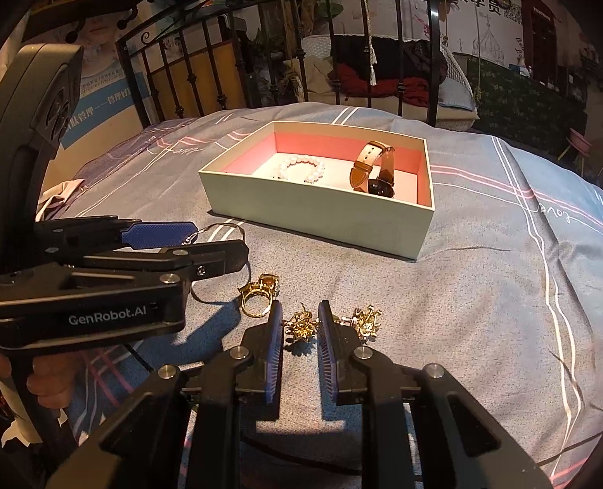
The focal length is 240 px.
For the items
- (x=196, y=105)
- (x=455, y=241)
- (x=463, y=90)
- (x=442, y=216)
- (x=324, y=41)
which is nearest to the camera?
(x=455, y=241)

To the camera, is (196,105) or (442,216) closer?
(442,216)

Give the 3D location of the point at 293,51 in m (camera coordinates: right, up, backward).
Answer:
(-0.055, 1.579, -1.485)

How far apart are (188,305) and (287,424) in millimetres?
104

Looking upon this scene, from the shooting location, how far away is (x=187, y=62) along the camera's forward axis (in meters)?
0.65

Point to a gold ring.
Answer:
[259, 294]

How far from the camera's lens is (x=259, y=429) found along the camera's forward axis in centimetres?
9.1

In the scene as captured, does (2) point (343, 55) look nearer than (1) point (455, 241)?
No

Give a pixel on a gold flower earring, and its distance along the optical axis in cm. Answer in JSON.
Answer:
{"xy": [300, 324], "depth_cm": 12.1}

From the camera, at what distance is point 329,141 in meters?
0.28

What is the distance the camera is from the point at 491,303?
0.12 m

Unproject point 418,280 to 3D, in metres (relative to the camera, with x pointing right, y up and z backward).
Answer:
(0.080, -0.024, -0.149)

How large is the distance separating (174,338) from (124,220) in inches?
3.31

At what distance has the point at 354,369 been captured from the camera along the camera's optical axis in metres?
0.07

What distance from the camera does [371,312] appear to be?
12.9 centimetres

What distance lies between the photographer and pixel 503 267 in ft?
0.47

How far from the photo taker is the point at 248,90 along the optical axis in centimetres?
75.4

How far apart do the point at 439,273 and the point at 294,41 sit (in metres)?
2.08

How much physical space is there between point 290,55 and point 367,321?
2.17m
